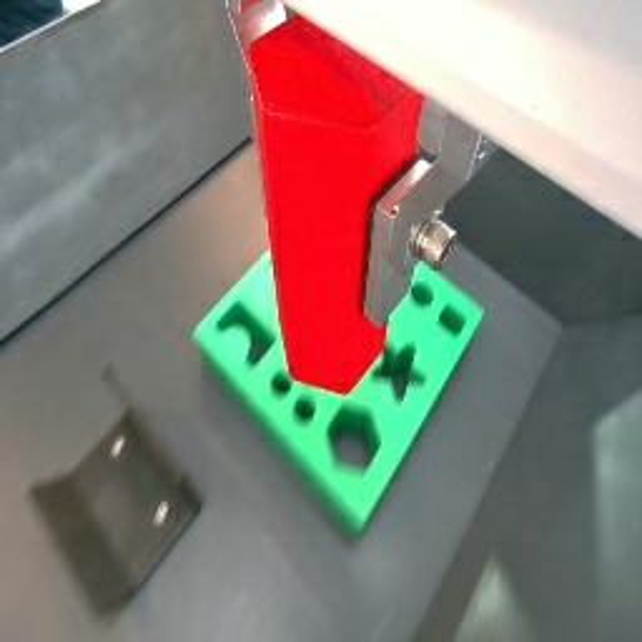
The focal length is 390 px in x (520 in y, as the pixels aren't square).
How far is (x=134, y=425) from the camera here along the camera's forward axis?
0.423 metres

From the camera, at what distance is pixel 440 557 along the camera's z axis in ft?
1.243

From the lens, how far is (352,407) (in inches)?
15.54

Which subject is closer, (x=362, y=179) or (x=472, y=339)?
(x=362, y=179)

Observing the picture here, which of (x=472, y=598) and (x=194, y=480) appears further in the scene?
(x=194, y=480)

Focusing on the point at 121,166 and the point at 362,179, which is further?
the point at 121,166

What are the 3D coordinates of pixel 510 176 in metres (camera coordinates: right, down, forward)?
(0.230, -0.127, 0.455)

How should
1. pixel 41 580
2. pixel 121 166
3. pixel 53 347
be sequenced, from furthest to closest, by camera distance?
pixel 121 166 → pixel 53 347 → pixel 41 580

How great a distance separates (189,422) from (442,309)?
30.0cm

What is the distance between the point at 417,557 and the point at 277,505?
5.65 inches

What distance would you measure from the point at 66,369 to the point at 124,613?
0.221m

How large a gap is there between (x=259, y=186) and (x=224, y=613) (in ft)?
1.387

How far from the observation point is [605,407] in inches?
14.93

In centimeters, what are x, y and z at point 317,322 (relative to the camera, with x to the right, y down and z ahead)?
(0.1, 0.0, 14.0)

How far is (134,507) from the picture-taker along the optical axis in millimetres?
387

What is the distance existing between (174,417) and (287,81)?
383 mm

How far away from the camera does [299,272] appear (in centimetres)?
12.8

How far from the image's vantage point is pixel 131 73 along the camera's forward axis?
1.768 feet

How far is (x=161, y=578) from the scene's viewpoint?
367 mm

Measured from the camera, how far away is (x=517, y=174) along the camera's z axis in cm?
44.7

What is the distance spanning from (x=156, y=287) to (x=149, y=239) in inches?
2.63

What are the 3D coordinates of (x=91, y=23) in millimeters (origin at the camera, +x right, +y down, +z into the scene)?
(-295, -296, 515)

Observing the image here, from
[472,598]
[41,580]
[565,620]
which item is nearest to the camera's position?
[565,620]
